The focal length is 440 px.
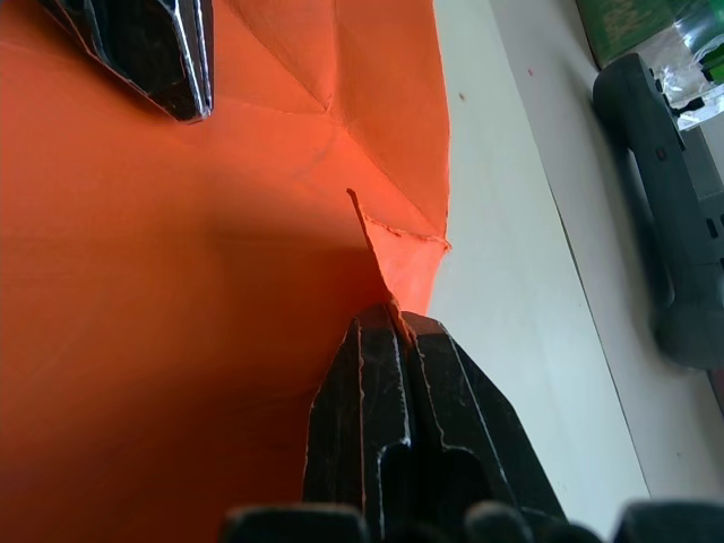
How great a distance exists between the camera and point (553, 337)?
0.582ft

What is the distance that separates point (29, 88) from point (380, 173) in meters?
0.087

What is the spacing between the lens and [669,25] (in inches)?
12.50

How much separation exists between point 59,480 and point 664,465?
0.845ft

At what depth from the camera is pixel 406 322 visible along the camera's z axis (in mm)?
86

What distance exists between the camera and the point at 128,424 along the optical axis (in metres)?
0.074

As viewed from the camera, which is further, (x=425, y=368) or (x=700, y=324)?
(x=700, y=324)

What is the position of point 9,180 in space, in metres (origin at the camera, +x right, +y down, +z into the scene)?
(-0.060, -0.015, 0.073)

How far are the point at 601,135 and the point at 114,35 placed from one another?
31.2cm

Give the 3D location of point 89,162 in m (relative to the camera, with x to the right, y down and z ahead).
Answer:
(-0.052, -0.021, 0.083)

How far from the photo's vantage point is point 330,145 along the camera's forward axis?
0.127m

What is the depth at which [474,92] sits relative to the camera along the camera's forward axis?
0.620 feet

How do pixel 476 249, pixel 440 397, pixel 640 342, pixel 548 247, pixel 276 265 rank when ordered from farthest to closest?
pixel 640 342 > pixel 548 247 > pixel 476 249 > pixel 276 265 > pixel 440 397

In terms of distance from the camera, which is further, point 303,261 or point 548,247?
point 548,247

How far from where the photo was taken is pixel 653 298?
28.1 cm

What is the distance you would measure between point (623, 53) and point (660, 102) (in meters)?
0.085

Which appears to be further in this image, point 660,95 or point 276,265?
point 660,95

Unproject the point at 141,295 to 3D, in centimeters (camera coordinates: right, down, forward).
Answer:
(-4.1, 0.5, 8.2)

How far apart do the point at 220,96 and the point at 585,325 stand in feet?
0.585

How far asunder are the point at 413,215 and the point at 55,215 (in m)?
0.092

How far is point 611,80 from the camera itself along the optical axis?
0.284m

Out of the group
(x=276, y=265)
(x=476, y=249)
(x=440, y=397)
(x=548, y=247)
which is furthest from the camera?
(x=548, y=247)

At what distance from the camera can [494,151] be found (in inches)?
7.37
